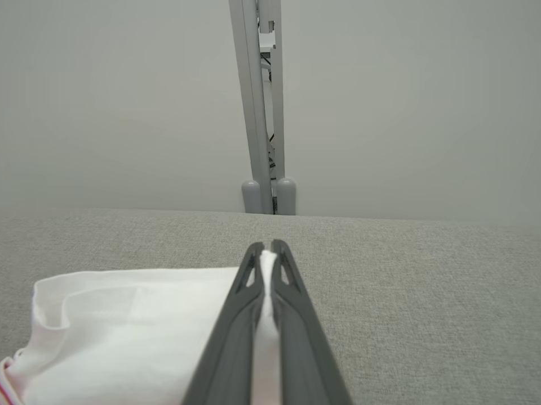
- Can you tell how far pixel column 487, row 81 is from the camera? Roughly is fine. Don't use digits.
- thirty-eight centimetres
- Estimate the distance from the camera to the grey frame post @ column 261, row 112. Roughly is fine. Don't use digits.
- forty-five centimetres
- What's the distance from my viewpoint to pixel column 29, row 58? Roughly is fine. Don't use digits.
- forty-one centimetres
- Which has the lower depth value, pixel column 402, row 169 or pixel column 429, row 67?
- pixel column 429, row 67
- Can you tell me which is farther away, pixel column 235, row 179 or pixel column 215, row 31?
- pixel column 235, row 179
